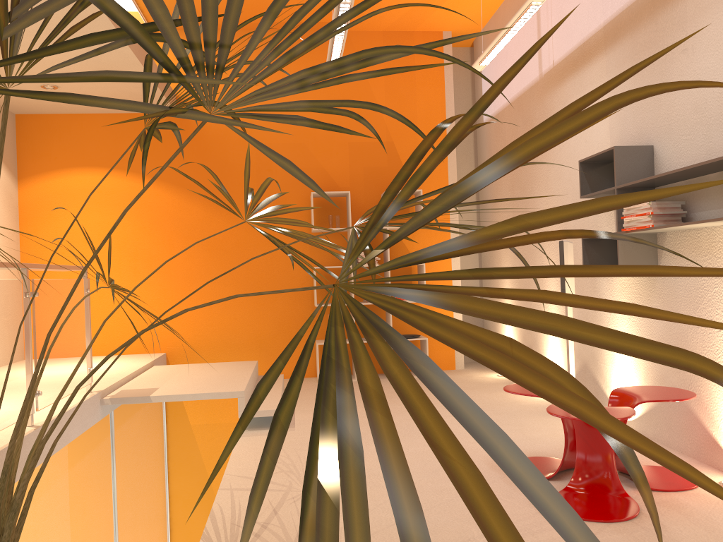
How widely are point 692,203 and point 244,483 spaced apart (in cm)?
292

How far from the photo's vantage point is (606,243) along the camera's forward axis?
4302 millimetres

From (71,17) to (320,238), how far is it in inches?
62.5

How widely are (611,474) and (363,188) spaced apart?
455 cm

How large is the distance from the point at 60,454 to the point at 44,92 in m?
3.36

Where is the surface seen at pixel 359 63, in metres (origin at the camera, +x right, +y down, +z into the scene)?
(0.00, -0.43, 1.29)

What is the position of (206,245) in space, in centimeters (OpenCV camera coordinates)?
(-169, -27, 682)

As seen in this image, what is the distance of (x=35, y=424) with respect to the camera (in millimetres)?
3491

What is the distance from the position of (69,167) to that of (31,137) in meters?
0.49

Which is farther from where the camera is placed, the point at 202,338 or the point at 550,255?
the point at 202,338

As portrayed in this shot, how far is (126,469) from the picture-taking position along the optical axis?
521 cm

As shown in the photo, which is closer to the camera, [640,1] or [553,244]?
[640,1]

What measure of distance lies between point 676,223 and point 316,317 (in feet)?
13.8

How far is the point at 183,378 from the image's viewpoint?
526 centimetres

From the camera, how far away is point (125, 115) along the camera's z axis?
674 centimetres

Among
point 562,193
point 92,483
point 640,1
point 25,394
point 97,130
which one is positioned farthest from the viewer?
point 97,130

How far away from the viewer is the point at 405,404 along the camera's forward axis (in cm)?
70

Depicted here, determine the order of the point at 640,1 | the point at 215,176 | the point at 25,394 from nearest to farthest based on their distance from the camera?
the point at 215,176 → the point at 25,394 → the point at 640,1

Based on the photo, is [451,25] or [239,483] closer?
[239,483]

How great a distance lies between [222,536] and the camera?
2.73 meters

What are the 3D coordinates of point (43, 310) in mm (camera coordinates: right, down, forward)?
(-1832, 230, 3606)

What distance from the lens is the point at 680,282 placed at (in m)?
3.62

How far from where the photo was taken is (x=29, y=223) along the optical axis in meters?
6.63
